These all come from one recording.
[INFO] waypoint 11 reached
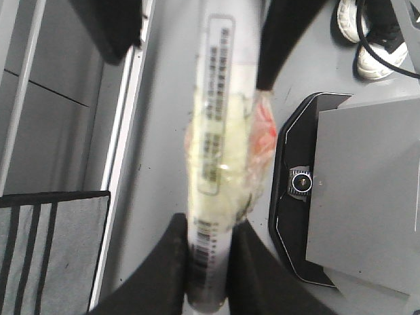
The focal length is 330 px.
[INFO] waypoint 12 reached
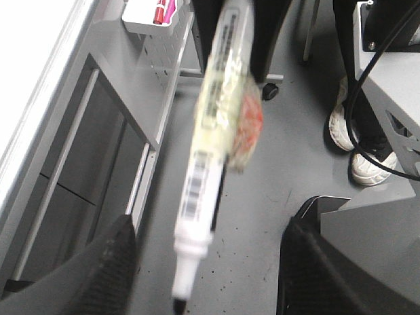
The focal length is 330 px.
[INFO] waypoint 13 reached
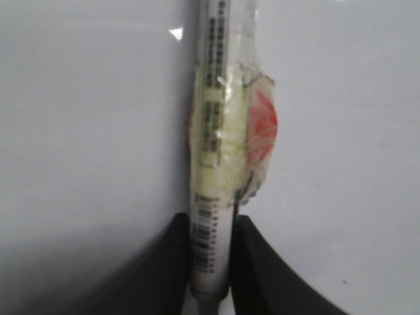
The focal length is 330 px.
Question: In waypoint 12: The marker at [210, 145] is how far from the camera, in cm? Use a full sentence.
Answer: The marker at [210, 145] appears at a camera distance of 11.5 cm.

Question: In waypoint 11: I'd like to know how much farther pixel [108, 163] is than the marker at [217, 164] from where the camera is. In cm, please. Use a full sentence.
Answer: Relative to the marker at [217, 164], pixel [108, 163] is further back by 55.4 cm.

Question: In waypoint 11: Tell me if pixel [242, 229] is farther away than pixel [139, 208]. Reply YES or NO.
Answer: NO.

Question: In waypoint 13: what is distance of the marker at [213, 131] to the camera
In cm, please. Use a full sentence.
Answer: The camera is separated from the marker at [213, 131] by 8.2 cm.

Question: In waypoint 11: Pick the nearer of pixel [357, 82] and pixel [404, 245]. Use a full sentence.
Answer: Depth-wise, of pixel [357, 82] and pixel [404, 245], the nearer is pixel [404, 245].

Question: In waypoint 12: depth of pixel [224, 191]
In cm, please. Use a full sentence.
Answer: Pixel [224, 191] lies at roughly 112.3 cm from the camera.

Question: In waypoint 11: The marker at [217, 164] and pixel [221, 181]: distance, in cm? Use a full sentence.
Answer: Pixel [221, 181] lies at a distance from the marker at [217, 164] of about 0.5 cm.

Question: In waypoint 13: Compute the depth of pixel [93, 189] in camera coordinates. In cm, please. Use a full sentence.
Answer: Pixel [93, 189] appears at a camera distance of 10.1 cm.

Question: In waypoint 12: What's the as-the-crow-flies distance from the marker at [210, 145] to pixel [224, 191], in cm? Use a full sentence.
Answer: The vector from the marker at [210, 145] to pixel [224, 191] has a length of 101.6 cm.

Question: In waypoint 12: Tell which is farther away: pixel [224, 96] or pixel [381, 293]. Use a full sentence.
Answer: Between pixel [224, 96] and pixel [381, 293], the object deeper in the scene is pixel [224, 96].

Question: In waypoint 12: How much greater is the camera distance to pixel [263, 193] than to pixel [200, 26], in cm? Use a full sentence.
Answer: Pixel [263, 193] is more remote from the camera than pixel [200, 26] by 98.0 cm.

